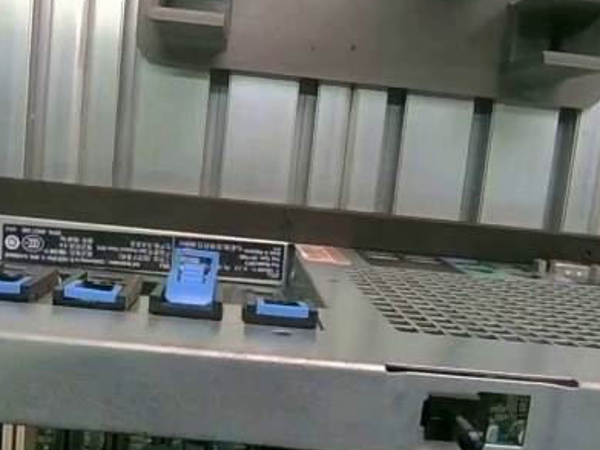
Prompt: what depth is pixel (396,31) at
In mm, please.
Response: 271 mm

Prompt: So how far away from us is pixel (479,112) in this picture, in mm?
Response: 285 mm

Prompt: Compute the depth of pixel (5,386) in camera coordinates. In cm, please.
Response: 10.4 cm

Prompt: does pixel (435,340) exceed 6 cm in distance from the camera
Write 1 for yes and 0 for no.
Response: 1

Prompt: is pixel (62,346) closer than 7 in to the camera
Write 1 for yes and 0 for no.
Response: 1

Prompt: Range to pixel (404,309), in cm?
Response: 16.1 cm

